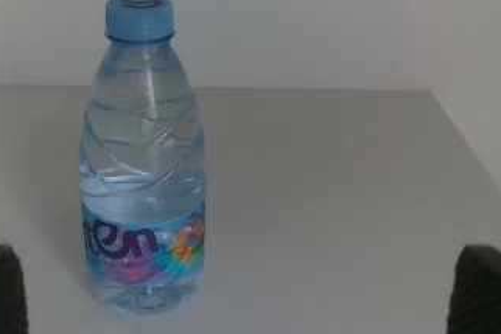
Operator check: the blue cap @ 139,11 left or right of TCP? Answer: left
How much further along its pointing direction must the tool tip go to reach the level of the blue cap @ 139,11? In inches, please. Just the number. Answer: 8.4
